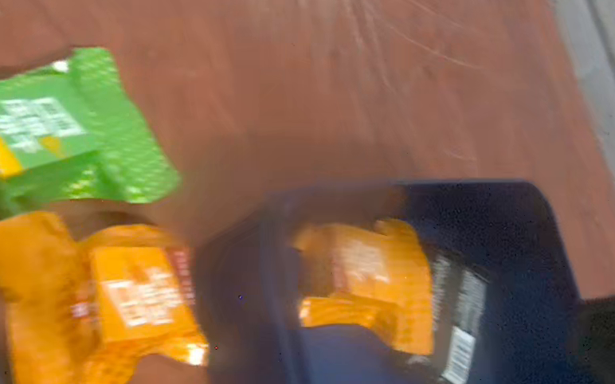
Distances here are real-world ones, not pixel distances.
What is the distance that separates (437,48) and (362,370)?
23.9 cm

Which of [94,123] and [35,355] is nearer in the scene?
[35,355]

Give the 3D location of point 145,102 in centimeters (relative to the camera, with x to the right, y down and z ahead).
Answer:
(-7.3, -3.7, 23.7)

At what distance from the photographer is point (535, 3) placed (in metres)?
0.552

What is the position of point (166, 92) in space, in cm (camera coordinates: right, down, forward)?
(-6.6, -4.2, 24.7)

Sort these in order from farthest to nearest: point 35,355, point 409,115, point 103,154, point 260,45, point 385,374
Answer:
point 409,115, point 260,45, point 385,374, point 103,154, point 35,355

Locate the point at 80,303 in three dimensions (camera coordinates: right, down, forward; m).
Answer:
(-0.078, 0.035, 0.170)

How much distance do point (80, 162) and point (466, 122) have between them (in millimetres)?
291

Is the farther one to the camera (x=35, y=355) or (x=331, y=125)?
(x=331, y=125)

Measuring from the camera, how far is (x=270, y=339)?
0.186 metres

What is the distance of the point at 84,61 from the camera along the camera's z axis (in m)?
0.212

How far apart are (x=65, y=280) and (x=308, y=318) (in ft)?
0.382

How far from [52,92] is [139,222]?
0.189 ft

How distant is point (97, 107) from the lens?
0.209 meters

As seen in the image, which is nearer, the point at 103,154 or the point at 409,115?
the point at 103,154

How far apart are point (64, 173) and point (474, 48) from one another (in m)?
0.347

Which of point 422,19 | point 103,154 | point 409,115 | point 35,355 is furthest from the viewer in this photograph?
point 422,19

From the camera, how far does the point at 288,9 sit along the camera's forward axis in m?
0.323

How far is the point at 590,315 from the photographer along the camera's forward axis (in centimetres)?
15.6

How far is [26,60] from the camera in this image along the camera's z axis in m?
0.207

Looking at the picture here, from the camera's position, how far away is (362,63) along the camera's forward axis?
0.352 m

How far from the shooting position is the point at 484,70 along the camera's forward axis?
1.483 feet

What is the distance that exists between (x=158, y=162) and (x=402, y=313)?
0.139 metres
